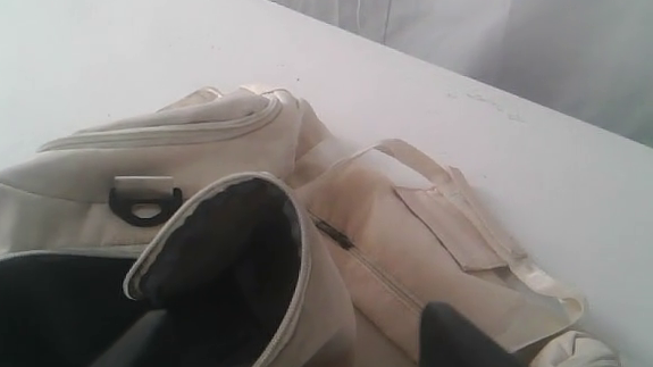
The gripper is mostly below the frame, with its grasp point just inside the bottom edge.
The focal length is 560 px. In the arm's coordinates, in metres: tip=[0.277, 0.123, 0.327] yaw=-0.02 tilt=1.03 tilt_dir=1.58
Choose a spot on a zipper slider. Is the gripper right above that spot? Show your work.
Zipper slider: at (336, 234)
Where the gripper would land: below the picture
Gap right in the picture ≈ 0.037 m
Gap up in the picture ≈ 0.241 m
Picture right, in the arm's axes = (cos(yaw), sin(yaw)) = (cos(-0.02), sin(-0.02)) = (1.000, -0.020)
Picture up, in the arm's axes = (-sin(yaw), cos(yaw)) = (0.020, 1.000)
Move = gap right × picture right + gap up × picture up = 0.037 × (1.000, -0.020) + 0.241 × (0.020, 1.000) = (0.042, 0.240) m
Goal = tip + move = (0.277, 0.123) + (0.042, 0.240) = (0.319, 0.363) m
Length of the move = √(0.042² + 0.240²) = 0.244 m
Lined up (within 0.02 m)? 0.244 ≥ 0.02, so no
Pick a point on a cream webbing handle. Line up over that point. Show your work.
Cream webbing handle: at (452, 185)
Where the gripper would land: below the picture
Gap right in the picture ≈ 0.150 m
Gap up in the picture ≈ 0.300 m
Picture right, in the arm's axes = (cos(yaw), sin(yaw)) = (cos(-0.02), sin(-0.02)) = (1.000, -0.020)
Picture up, in the arm's axes = (-sin(yaw), cos(yaw)) = (0.020, 1.000)
Move = gap right × picture right + gap up × picture up = 0.150 × (1.000, -0.020) + 0.300 × (0.020, 1.000) = (0.156, 0.297) m
Goal = tip + move = (0.277, 0.123) + (0.156, 0.297) = (0.433, 0.420) m
Length of the move = √(0.156² + 0.297²) = 0.335 m
Lined up to begin with (within 0.02 m)? 0.335 ≥ 0.02, so no
